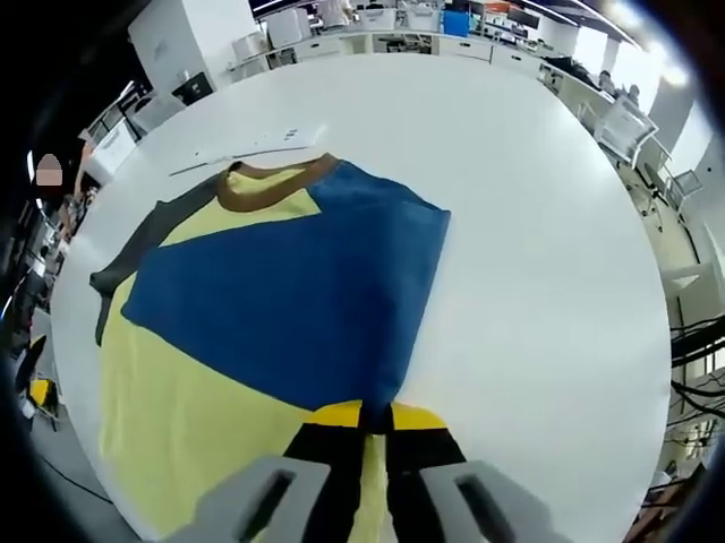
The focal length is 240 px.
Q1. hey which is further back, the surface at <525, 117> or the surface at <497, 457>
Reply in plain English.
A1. The surface at <525, 117> is more distant.

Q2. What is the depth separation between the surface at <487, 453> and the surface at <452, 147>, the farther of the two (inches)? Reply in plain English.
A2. Just about 4.0 inches.

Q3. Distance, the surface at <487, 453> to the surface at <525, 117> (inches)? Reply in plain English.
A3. Around 16.9 inches, point to point.

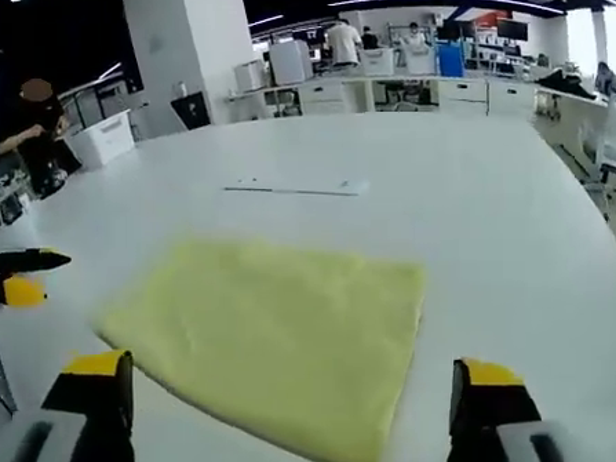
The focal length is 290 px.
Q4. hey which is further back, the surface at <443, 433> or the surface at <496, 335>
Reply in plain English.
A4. The surface at <496, 335> is more distant.

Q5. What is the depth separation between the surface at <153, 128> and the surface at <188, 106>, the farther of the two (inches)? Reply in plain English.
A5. Just about 18.9 inches.

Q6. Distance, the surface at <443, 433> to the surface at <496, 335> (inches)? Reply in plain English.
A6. Around 4.3 inches, point to point.

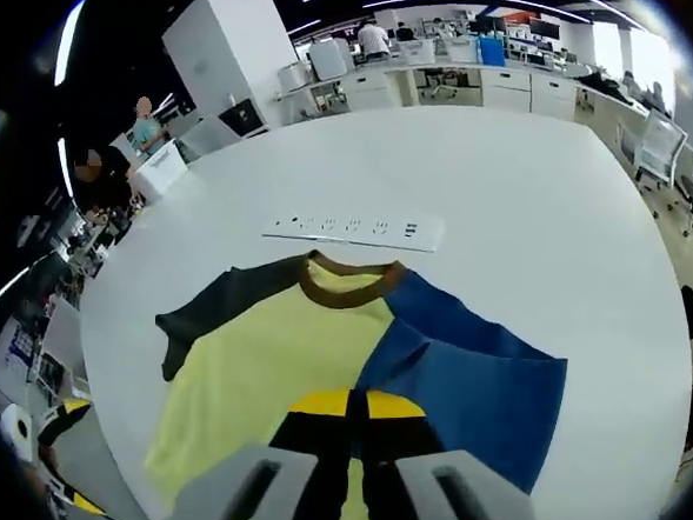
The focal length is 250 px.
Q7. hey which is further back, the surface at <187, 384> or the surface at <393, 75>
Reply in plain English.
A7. The surface at <393, 75> is more distant.

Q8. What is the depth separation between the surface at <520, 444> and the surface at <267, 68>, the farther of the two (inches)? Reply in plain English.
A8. Just about 75.1 inches.

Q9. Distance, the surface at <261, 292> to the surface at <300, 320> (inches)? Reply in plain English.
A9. Around 3.4 inches, point to point.

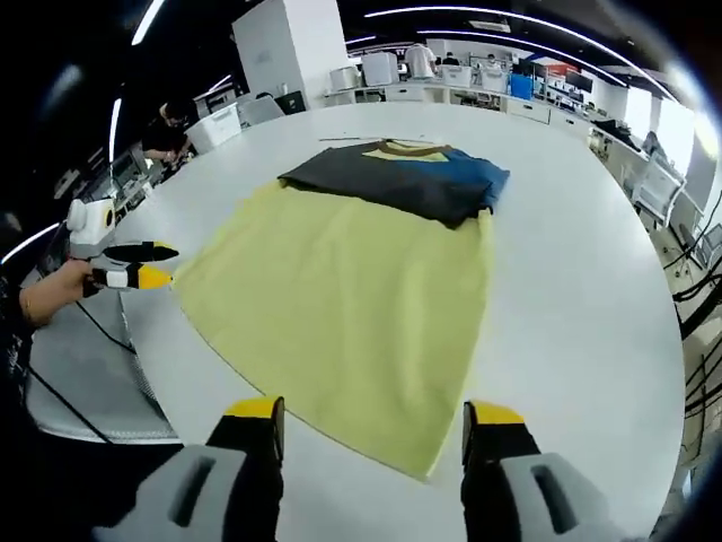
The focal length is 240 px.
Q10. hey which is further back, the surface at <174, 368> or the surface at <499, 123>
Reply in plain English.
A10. The surface at <499, 123> is more distant.

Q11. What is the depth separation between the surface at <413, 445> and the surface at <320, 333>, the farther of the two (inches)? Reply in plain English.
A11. Just about 2.2 inches.

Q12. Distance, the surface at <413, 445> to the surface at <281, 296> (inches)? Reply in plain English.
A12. Around 6.2 inches, point to point.

